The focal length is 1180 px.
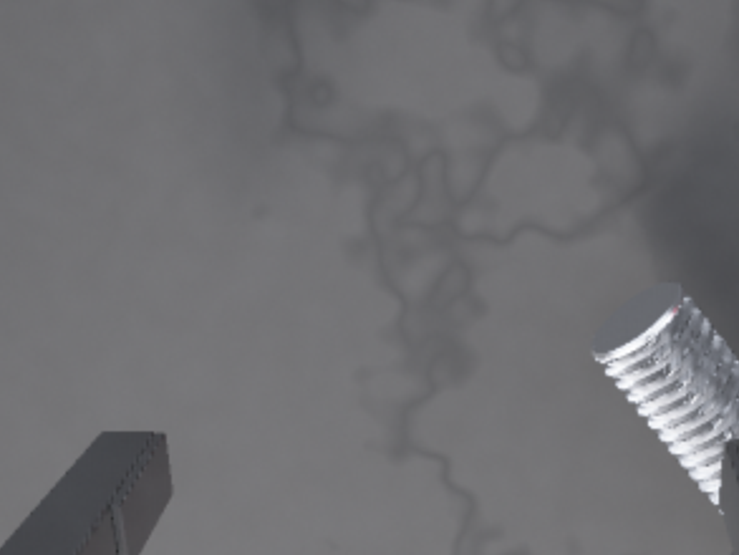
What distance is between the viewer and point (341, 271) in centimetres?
17.9

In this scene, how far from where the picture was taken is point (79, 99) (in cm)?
17.6

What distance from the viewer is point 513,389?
0.182 m

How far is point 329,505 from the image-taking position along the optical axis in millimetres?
194

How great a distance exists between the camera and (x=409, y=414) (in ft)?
0.610

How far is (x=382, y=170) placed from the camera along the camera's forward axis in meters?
0.173

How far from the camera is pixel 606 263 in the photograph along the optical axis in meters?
0.173
